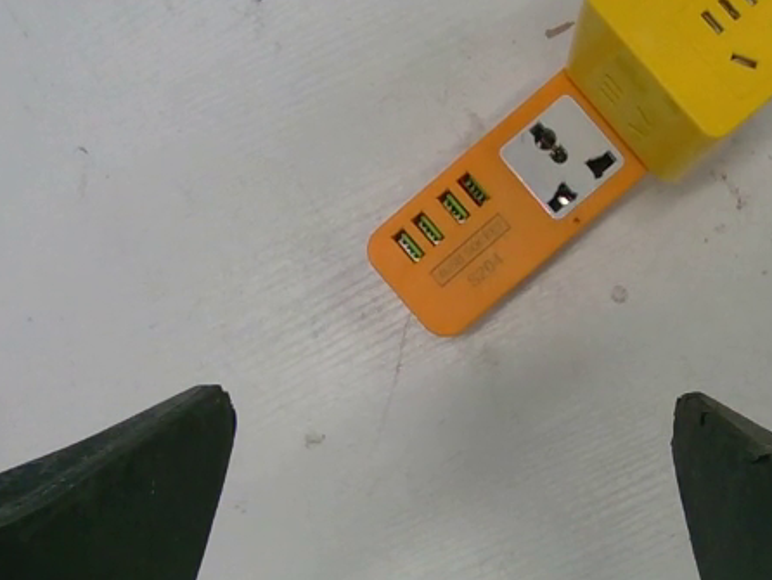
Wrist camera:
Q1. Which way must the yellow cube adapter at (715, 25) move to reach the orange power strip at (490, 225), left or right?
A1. left

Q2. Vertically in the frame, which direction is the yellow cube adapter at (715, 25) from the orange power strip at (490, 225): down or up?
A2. up

